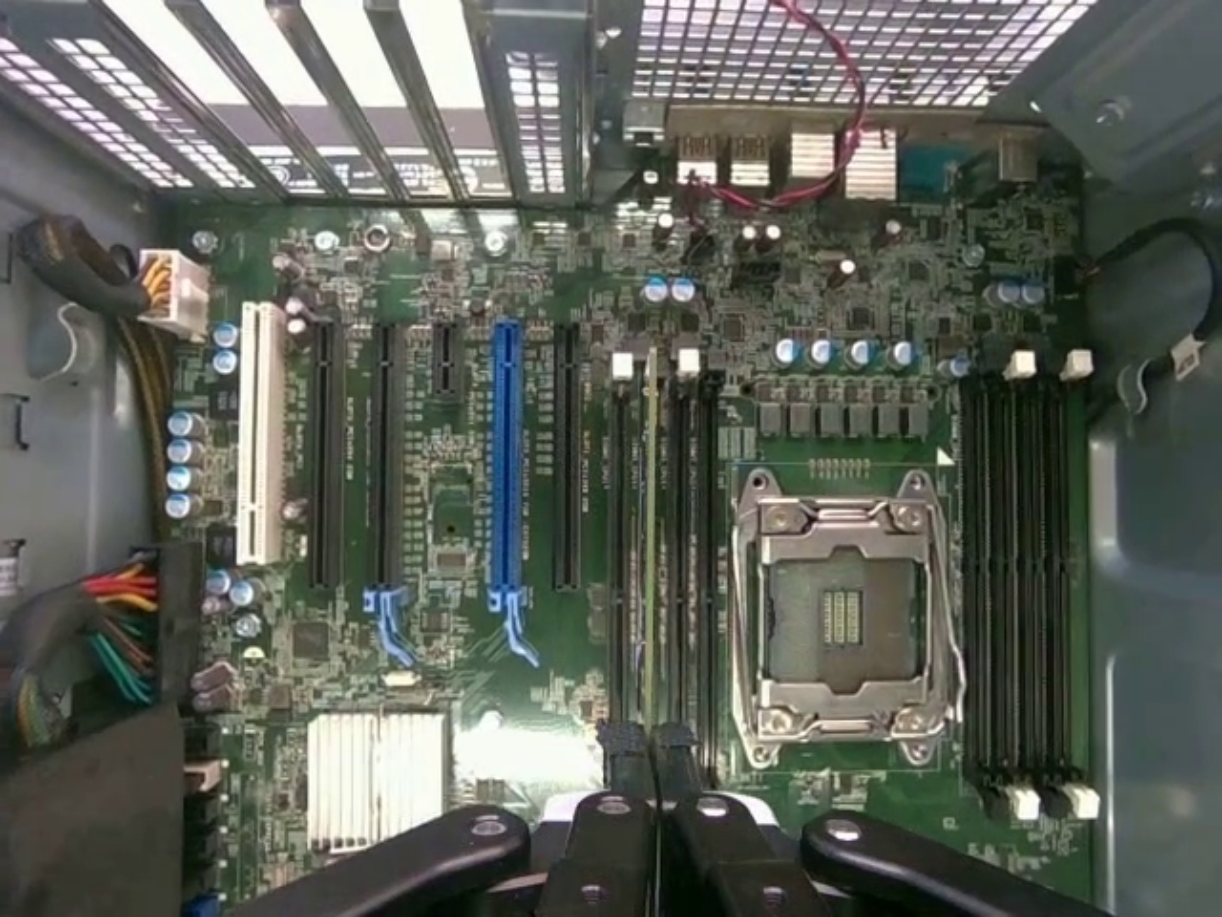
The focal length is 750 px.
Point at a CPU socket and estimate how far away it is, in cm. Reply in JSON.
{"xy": [846, 654], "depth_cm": 26.0}
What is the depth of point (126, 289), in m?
0.21
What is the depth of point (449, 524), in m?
0.26
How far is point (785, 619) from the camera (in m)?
0.26
